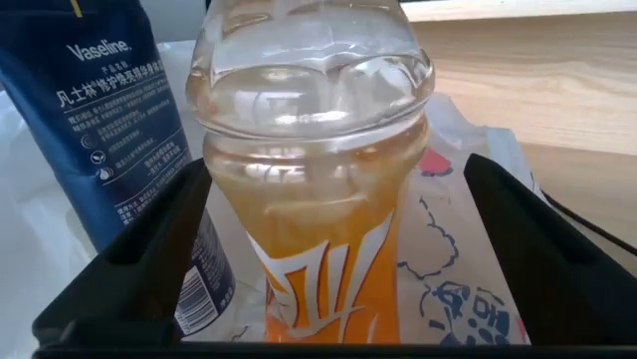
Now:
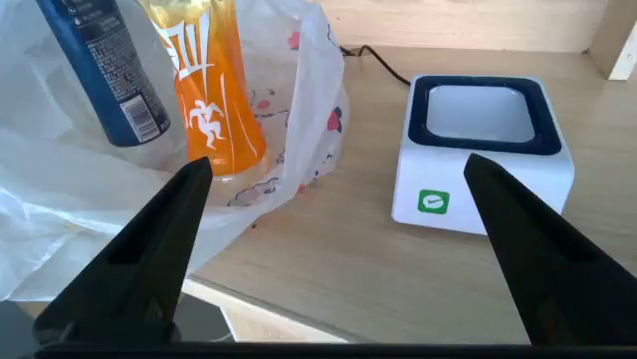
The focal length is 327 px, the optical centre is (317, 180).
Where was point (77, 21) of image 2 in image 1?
[103, 174]
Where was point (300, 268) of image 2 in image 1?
out of view
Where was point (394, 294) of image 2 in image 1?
out of view
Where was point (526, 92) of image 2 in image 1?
out of view
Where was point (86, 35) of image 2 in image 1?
[116, 195]
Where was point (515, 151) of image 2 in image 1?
out of view
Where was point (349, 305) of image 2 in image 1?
out of view
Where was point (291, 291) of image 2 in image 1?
out of view
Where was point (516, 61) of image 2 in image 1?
out of view
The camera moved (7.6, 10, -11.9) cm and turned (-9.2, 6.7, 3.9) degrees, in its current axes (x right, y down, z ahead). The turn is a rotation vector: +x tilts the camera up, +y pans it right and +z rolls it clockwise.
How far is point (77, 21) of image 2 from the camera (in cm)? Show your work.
In image 1: (103, 174)
Lens distortion: small
Corrected for the turn = (103, 174) rotated by (9.2, -6.7, -3.9) degrees = (38, 135)
Shift in y = 135 - 21 = 114 px
Pixels from centre = 135 - 180 = -45 px
Depth = (focal length × move down - pixels from centre × move ahead) / shift = (327 × 10 - (-45) × (-11.9)) / 114 = (3270 - 535.5) / 114 = 2734.5 / 114 = 24.0 cm
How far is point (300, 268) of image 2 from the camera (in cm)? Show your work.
In image 1: out of view, so can't triangulate
Depth by eye ≈ 21.4 cm
